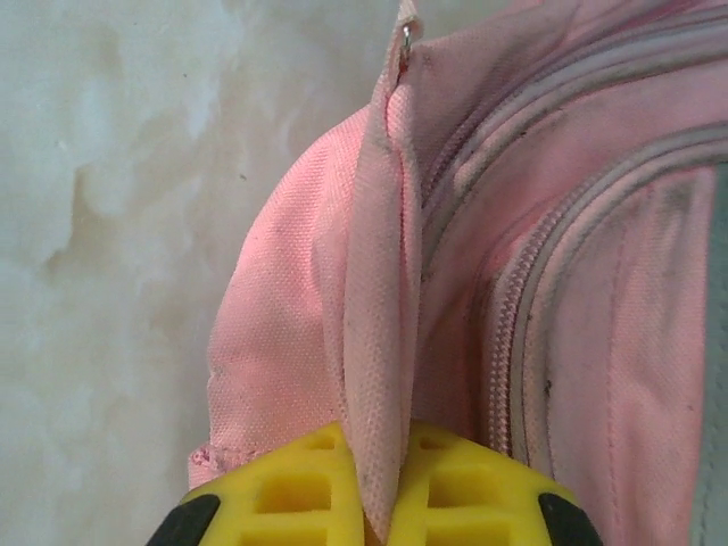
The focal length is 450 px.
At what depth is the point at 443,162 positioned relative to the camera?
0.13 m

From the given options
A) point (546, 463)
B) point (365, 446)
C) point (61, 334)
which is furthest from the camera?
point (546, 463)

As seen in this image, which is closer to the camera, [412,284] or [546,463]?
[412,284]

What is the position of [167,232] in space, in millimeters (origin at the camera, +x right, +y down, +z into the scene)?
(-50, -12, 114)

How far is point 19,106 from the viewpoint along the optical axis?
0.10m

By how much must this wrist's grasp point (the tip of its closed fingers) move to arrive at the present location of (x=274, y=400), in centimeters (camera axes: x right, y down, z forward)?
(-2.2, -0.6, 1.3)

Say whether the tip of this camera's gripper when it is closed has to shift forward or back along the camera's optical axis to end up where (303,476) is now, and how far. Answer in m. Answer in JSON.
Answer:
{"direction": "back", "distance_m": 0.023}

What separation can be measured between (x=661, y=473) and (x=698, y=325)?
0.05 meters

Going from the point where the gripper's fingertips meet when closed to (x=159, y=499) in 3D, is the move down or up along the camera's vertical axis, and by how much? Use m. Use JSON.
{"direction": "down", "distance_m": 0.025}

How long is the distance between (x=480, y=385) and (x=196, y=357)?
8.3cm

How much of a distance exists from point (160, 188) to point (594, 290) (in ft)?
0.44

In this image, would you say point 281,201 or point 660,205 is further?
point 660,205

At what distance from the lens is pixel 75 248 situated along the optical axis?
0.10m

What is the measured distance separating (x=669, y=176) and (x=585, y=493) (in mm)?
110

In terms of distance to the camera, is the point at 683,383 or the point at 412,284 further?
the point at 683,383

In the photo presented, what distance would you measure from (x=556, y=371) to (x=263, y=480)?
0.355 ft

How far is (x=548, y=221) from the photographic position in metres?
0.14

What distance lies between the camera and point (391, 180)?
0.280ft

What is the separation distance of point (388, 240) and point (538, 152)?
0.263ft

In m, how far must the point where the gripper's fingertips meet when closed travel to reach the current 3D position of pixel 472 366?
0.06

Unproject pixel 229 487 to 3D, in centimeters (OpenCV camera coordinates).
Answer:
(-2.0, 3.1, 6.6)

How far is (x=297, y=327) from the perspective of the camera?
0.10 metres

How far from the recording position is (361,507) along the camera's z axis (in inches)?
2.42

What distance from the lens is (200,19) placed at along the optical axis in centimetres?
11.1

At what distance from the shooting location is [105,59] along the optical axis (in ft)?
0.34

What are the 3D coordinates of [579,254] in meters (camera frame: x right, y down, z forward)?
(0.070, -0.008, 0.144)

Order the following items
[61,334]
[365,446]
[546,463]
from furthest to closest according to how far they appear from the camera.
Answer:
[546,463]
[61,334]
[365,446]
